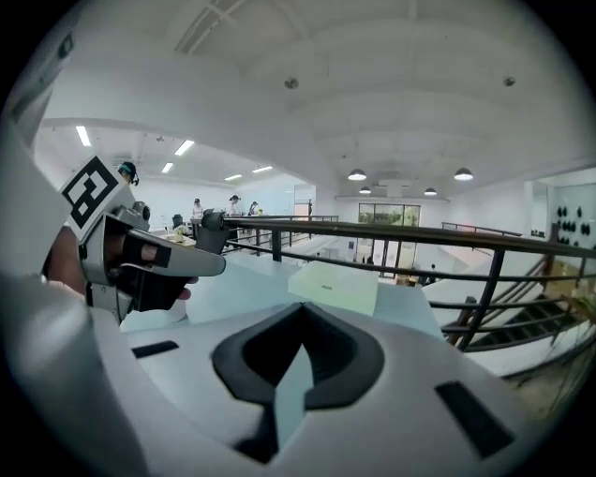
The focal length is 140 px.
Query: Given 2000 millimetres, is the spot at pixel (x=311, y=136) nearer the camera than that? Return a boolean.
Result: false
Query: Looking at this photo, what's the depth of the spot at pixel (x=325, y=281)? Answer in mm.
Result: 504 millimetres
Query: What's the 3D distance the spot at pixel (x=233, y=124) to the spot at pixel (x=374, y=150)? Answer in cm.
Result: 441.5 centimetres
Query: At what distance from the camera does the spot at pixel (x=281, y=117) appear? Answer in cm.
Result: 270.6 centimetres
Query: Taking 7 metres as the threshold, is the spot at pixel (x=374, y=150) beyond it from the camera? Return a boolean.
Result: false
